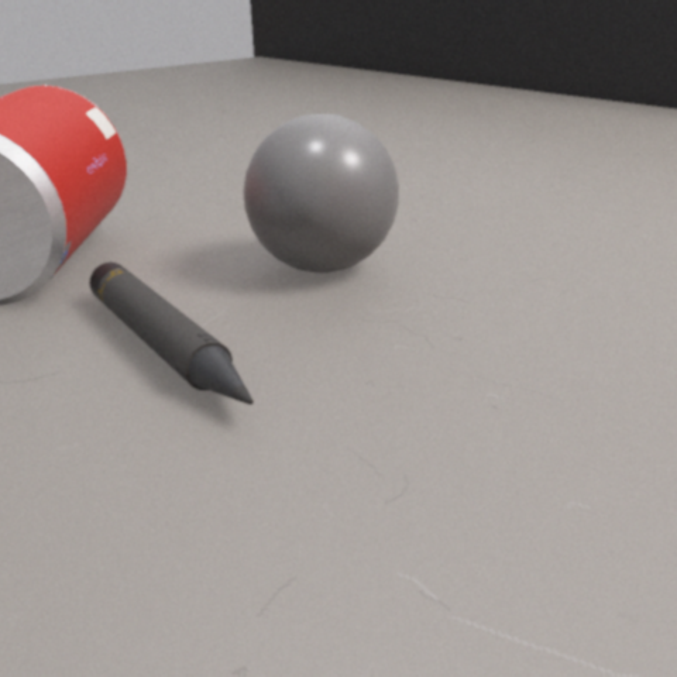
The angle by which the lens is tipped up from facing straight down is 64 deg.
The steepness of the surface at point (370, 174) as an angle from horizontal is 64 deg.
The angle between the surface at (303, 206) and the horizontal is 82 deg.
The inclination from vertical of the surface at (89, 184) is 5 deg.
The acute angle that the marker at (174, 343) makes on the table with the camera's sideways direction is 55 deg.
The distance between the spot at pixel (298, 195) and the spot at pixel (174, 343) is 85 mm.
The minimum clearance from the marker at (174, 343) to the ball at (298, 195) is 51 mm.
